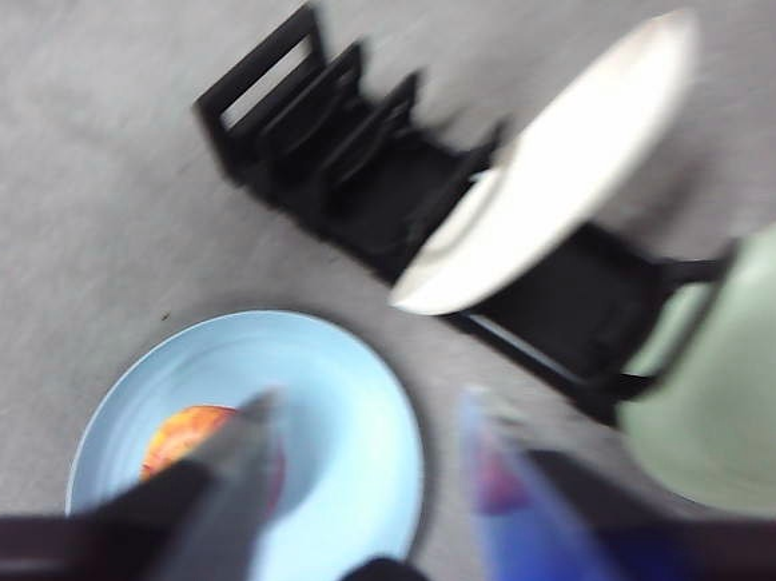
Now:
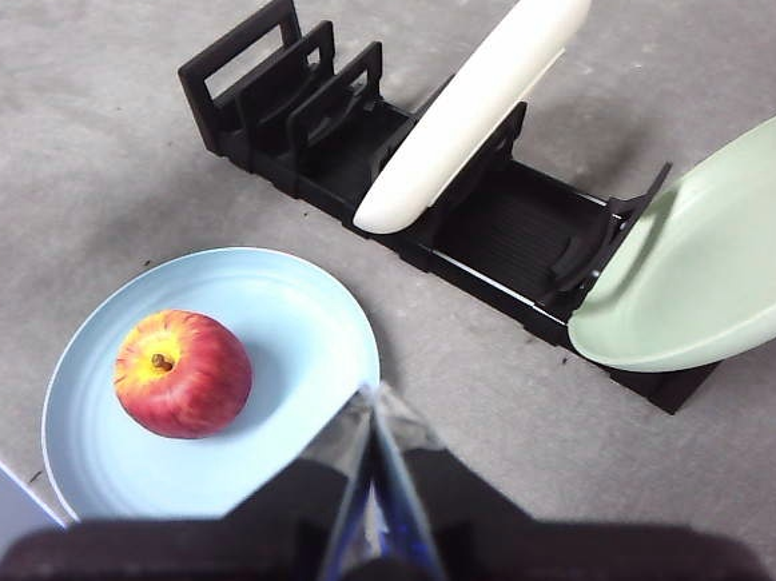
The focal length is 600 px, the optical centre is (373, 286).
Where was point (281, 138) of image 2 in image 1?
[304, 169]
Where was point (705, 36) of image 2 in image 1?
[769, 47]
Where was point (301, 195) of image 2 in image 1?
[327, 240]
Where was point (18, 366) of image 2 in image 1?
[35, 437]
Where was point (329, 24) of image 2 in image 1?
[359, 47]
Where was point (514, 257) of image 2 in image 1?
[559, 319]
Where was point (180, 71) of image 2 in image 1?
[197, 103]
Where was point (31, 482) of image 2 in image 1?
hidden
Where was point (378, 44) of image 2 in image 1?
[412, 77]
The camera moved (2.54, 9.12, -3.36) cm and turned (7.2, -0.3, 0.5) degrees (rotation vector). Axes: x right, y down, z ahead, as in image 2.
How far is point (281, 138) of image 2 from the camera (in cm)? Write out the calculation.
Match in image 1: (304, 169)
Lens distortion: small
Corrected for the turn = (304, 169) rotated by (-7.2, 0.3, -0.5) degrees = (308, 246)
Parallax in y = 246 - 138 = 108 px
Pixels from centre = 246 - 286 = -40 px
Depth = (focal length * move down - pixels from centre * move ahead) / parallax = (600 * 9.12 - (-40) * (-3.36)) / 108 = (5472 - 134.4) / 108 = 5337.6 / 108 = 49.4 cm
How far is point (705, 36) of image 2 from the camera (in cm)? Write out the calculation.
Match in image 1: (769, 47)
Lens distortion: small
Corrected for the turn = (769, 47) rotated by (-7.2, 0.3, -0.5) degrees = (756, 127)
Parallax in y = 127 - 36 = 91 px
Pixels from centre = 127 - 286 = -159 px
Depth = (focal length * move down - pixels from centre * move ahead) / parallax = (600 * 9.12 - (-159) * (-3.36)) / 91 = (5472 - 534.24) / 91 = 4937.76 / 91 = 54.3 cm
